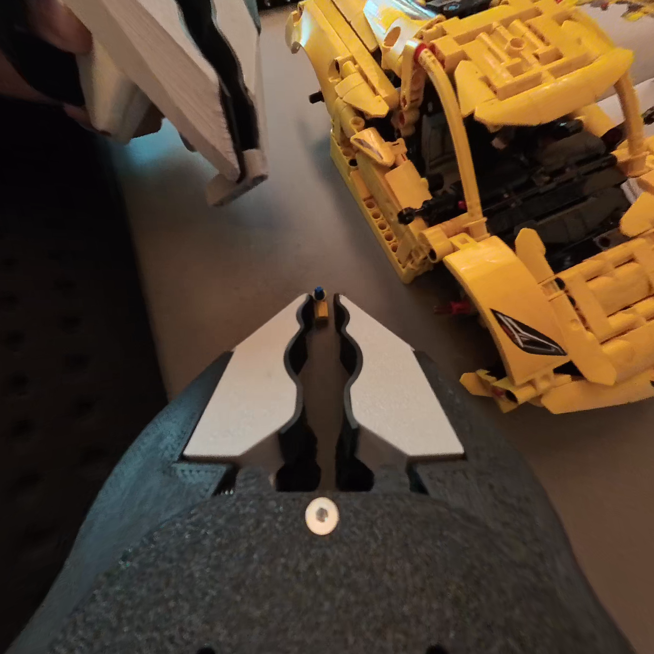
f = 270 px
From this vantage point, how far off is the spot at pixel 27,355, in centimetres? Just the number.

12.6

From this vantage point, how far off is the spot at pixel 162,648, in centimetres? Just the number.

3.6

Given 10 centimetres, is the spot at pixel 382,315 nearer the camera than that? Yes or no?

no

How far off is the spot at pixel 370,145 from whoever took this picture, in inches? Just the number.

5.1

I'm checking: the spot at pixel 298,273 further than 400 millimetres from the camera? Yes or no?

no

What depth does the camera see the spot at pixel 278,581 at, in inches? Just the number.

1.7

